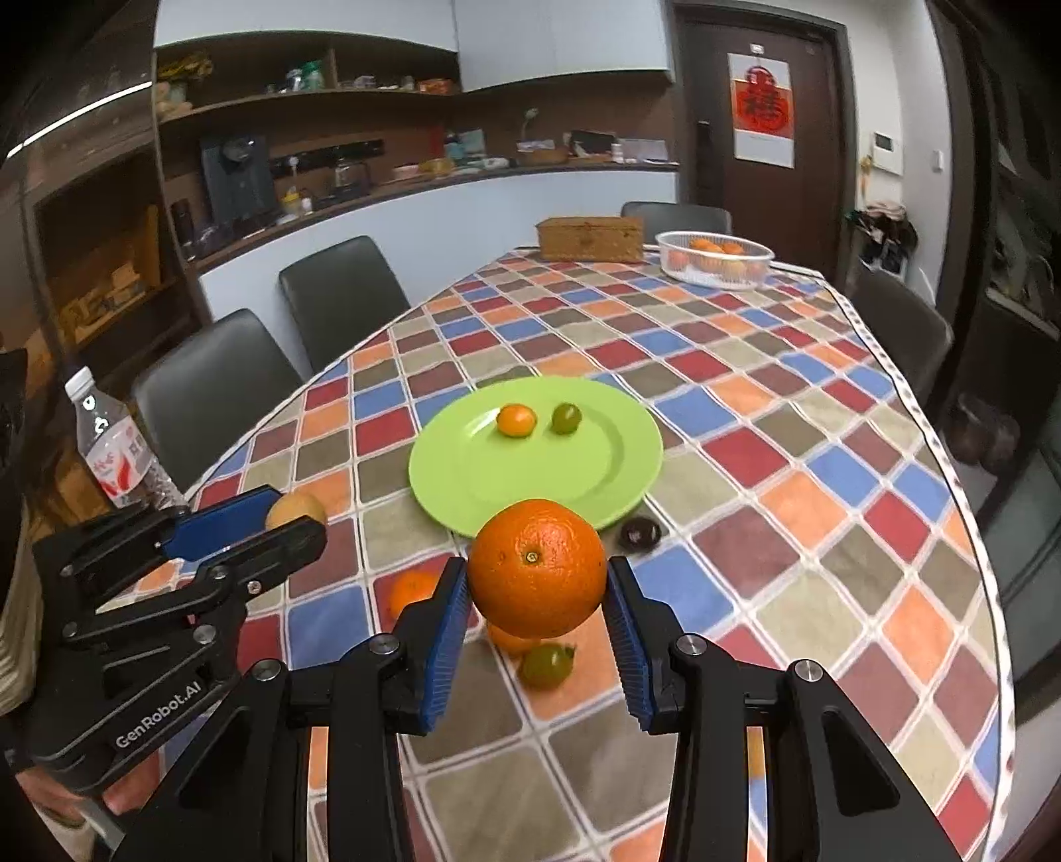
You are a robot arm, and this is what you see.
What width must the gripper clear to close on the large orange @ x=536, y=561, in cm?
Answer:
3.8 cm
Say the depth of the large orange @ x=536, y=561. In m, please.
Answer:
0.102 m
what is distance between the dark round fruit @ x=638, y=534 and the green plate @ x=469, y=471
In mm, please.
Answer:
156 mm
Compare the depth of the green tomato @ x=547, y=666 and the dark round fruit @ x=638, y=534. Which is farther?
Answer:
the dark round fruit
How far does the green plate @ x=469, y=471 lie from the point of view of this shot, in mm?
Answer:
348 mm
